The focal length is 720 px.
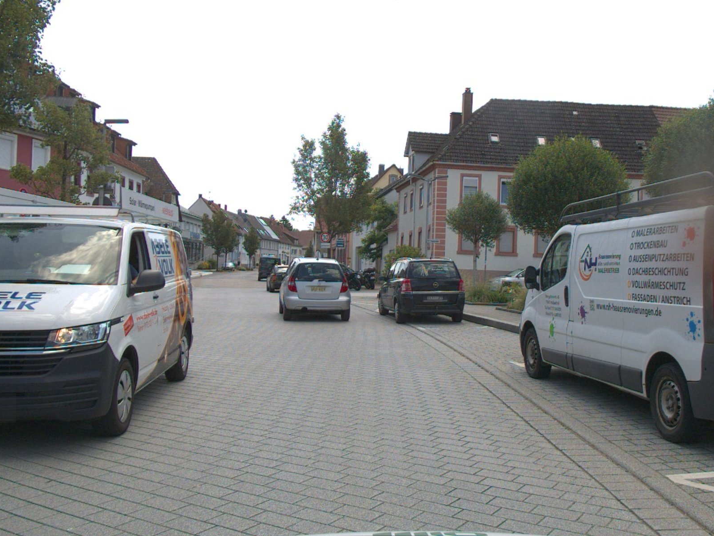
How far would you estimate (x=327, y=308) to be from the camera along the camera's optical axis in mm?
18359

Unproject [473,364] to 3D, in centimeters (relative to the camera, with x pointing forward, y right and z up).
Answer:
(1081, 175, -138)

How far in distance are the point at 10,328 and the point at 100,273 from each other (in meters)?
1.39

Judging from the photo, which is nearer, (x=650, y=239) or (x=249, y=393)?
(x=650, y=239)

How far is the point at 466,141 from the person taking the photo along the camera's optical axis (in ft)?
142

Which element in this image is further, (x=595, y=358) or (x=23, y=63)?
(x=23, y=63)

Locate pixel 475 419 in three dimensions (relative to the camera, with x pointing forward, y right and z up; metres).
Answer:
(7.14, 1.17, -1.43)

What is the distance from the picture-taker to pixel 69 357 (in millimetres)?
6265

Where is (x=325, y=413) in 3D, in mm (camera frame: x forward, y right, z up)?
(7397, -317, -1413)

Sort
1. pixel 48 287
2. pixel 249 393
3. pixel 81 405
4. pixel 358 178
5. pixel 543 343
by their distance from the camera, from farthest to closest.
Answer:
pixel 358 178
pixel 543 343
pixel 249 393
pixel 48 287
pixel 81 405

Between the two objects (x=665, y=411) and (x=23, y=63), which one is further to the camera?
(x=23, y=63)

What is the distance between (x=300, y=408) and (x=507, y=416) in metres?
2.14

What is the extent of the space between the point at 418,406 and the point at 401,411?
0.31 metres

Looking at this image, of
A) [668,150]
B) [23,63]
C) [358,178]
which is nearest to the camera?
[23,63]

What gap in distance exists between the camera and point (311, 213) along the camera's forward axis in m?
44.6

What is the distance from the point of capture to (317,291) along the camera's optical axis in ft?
60.6

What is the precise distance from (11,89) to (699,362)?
992 cm

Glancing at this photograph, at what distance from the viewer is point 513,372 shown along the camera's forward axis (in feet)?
32.3

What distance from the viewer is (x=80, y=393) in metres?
6.18

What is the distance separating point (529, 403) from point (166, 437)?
3.84m

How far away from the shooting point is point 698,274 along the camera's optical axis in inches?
225

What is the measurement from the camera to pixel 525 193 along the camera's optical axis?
19.1 m

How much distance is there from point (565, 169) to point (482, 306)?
18.5 ft
